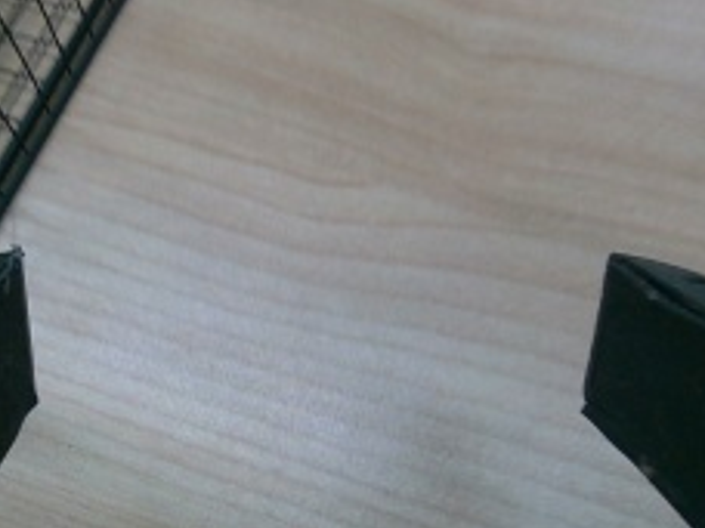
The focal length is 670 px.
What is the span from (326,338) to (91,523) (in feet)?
0.20

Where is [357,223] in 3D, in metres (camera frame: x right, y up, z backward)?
(0.001, 0.010, -0.163)

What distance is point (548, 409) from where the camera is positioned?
15.0 centimetres

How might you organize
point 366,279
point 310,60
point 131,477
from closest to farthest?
1. point 131,477
2. point 366,279
3. point 310,60

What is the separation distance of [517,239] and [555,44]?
0.06 m

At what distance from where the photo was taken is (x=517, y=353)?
0.15 meters

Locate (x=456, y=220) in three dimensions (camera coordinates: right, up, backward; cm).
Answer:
(2.4, 1.0, -16.6)

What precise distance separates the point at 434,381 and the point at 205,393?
0.05 meters

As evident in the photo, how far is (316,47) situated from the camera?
0.18 m

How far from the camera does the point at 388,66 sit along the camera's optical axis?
0.595ft

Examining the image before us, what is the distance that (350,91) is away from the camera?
177mm

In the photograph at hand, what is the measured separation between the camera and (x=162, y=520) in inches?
5.23

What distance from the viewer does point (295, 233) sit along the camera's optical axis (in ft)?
0.53

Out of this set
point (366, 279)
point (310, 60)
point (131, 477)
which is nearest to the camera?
point (131, 477)

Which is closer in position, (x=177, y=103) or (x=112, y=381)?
(x=112, y=381)

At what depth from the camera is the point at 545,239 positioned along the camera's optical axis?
0.17 m

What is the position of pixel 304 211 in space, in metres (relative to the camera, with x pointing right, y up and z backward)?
(-0.012, 0.013, -0.163)

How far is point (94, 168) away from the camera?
0.16 m

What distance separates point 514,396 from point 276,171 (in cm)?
7.5

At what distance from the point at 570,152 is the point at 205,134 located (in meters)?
0.09

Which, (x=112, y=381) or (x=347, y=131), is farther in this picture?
(x=347, y=131)

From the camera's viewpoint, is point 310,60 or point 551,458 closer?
point 551,458

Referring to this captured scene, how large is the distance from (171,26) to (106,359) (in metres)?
0.10
